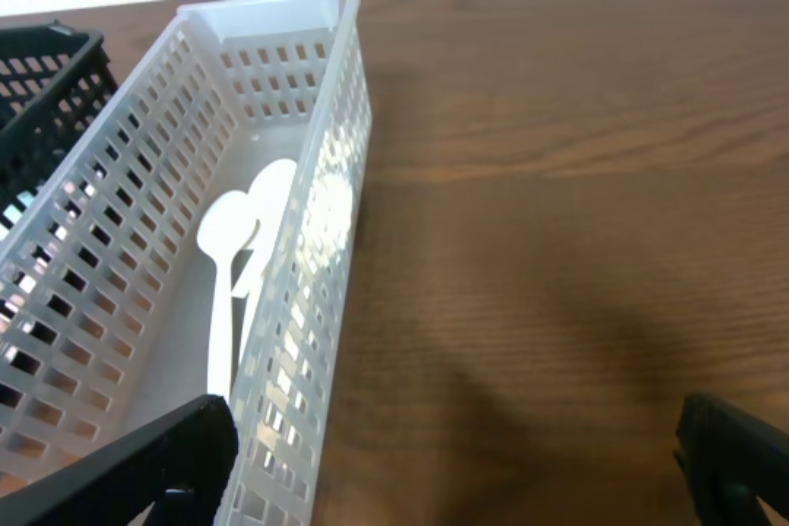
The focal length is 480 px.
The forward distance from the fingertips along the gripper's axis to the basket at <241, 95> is 293 mm.
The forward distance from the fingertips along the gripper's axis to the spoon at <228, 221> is 208 mm.
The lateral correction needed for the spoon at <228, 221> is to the left.
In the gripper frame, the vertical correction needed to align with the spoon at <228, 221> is 30 mm down.
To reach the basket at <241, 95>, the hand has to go left.
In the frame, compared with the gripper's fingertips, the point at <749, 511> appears lower.
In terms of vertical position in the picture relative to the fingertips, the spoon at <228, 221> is further up.
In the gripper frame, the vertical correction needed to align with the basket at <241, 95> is 38 mm up.
